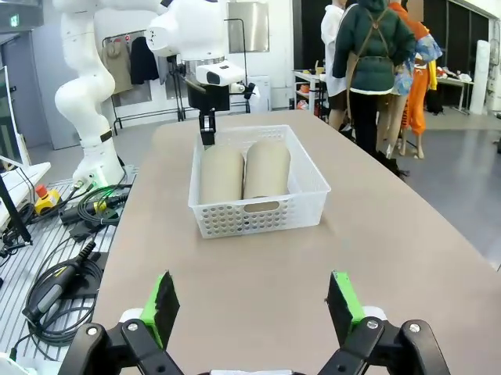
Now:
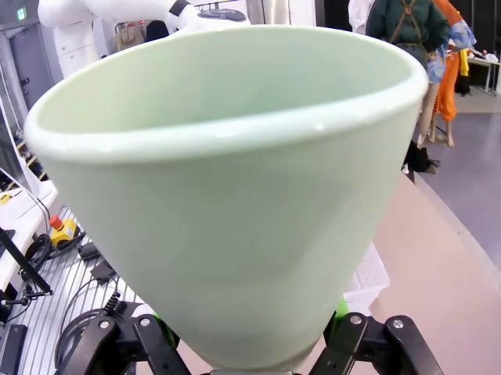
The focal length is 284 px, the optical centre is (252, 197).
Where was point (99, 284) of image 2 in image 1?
[77, 242]
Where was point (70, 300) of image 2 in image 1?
[47, 255]
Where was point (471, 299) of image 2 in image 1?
[420, 226]
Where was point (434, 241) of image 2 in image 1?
[382, 186]
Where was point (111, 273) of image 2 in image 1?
[90, 230]
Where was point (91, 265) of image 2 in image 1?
[71, 227]
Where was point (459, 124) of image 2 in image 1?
[430, 140]
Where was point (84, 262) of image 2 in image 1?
[64, 226]
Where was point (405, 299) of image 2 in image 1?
[354, 222]
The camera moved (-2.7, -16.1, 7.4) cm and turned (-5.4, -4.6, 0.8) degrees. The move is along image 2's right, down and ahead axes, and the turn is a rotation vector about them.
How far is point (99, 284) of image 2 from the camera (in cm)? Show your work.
Same point in image 1: (77, 242)
Lens distortion: too large to triangulate
Estimated depth: about 63.1 cm
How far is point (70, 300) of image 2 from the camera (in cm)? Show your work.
Same point in image 1: (47, 255)
Lens distortion: too large to triangulate
Estimated depth: about 59.2 cm
